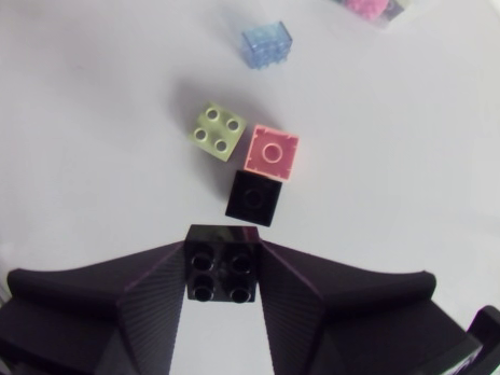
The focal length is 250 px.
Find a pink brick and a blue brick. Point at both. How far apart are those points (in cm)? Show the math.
Pink brick: pixel (274, 143), depth ≈ 16.1 cm
Blue brick: pixel (267, 41), depth ≈ 14.9 cm
Difference in the image plane ≈ 7.2 cm
Depth difference = 16.1 - 14.9 = 1.2 cm
Straight-line distance = sqrt(difference in the image plane^2 + depth difference^2) = sqrt(7.2^2 + 1.2^2) = 7.3 cm
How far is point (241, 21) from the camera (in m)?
0.18
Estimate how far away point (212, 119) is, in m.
0.16
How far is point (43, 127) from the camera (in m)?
0.20
